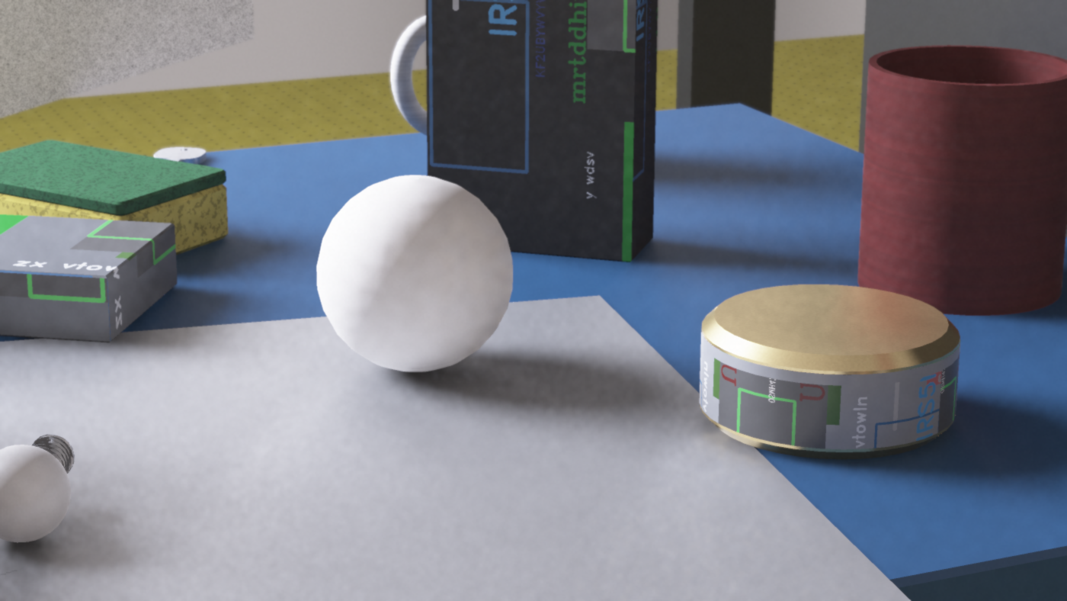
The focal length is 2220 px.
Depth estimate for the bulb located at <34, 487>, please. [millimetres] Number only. 629
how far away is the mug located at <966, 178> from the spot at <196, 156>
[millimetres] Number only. 407
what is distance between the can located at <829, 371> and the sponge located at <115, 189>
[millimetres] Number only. 349
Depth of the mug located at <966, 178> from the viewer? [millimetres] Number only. 840
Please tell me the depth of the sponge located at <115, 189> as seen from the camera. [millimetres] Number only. 914
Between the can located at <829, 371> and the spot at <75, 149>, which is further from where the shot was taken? spot at <75, 149>
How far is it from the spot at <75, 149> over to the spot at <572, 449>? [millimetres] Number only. 359
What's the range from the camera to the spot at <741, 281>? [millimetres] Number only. 897
